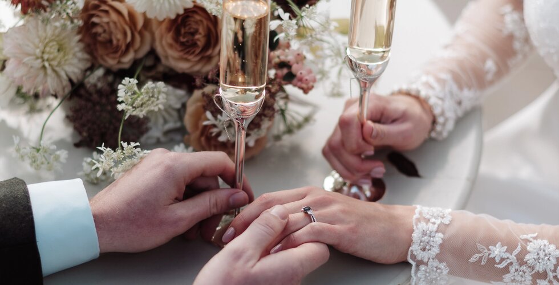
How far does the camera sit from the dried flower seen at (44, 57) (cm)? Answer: ~79.8cm
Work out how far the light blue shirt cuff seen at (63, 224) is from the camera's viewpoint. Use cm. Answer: ~68.3cm
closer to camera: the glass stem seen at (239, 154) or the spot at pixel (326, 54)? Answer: The glass stem seen at (239, 154)
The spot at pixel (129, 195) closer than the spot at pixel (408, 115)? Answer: Yes
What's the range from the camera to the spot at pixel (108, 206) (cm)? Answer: ~69.0cm
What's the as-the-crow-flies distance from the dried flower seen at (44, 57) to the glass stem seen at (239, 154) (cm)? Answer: ~22.5cm
